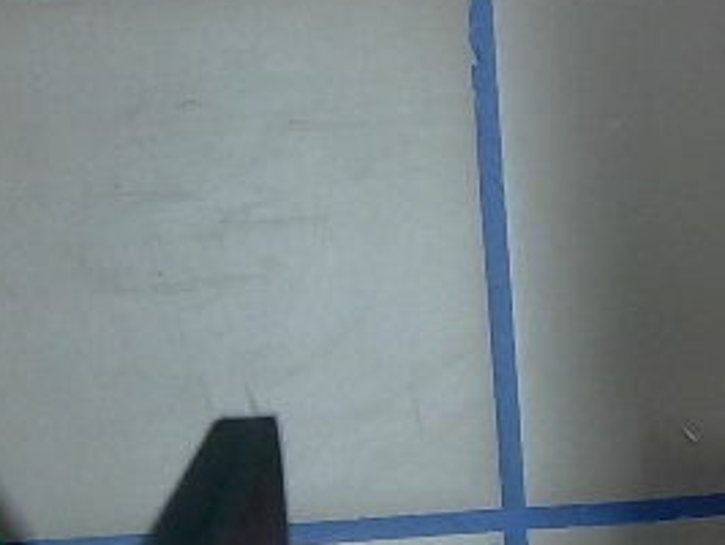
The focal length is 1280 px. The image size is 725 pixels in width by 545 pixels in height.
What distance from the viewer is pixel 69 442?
1.836 ft

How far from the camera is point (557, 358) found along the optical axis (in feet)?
1.710

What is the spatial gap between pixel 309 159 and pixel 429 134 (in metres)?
0.049

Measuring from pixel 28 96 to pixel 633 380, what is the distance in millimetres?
267

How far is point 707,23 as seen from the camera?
0.480 meters

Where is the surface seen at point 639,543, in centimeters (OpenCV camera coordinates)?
(11.5, 11.3, 53.5)

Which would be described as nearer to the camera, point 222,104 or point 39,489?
point 222,104

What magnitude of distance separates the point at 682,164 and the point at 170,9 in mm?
211

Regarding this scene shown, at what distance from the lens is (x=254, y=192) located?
523mm

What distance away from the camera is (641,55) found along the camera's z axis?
48.7cm

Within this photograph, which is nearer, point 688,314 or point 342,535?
point 688,314

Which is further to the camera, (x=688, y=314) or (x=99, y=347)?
(x=99, y=347)

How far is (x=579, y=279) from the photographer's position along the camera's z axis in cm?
51.2

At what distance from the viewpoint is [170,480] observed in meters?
0.557

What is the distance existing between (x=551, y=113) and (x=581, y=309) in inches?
3.19

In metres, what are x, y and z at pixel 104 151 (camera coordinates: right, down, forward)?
(-0.101, -0.049, 0.528)

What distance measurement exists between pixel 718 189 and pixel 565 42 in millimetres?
85

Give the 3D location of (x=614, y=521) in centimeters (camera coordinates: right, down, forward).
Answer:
(10.4, 10.4, 53.4)

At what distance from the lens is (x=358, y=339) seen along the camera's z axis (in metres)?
0.531

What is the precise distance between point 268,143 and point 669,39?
16.4 cm

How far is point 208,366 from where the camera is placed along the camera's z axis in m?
0.543
